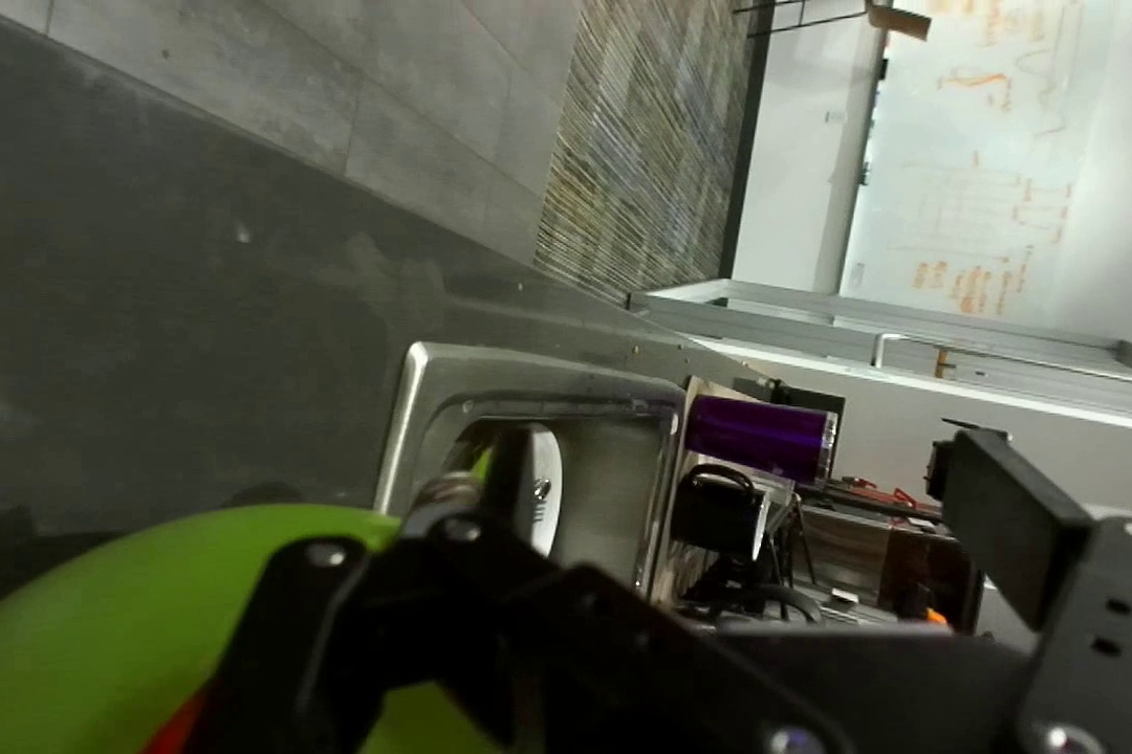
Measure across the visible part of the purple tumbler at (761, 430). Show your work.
True size ≈ 7.2 cm
Edges: (754, 467), (766, 404)
Size in the image = √((766 - 754)² + (467 - 404)²) = 64 px
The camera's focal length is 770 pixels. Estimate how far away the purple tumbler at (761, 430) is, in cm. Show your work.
Depth = focal length · true size / size in the image = 770 · 7.2 / 64 = 86.6 cm
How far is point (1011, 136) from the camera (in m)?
4.634
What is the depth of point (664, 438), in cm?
78.9
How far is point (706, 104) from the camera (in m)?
4.090
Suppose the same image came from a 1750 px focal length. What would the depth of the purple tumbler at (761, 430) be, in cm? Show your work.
Depth = focal length · true size / size in the image = 1750 · 7.2 / 64 = 196.9 cm
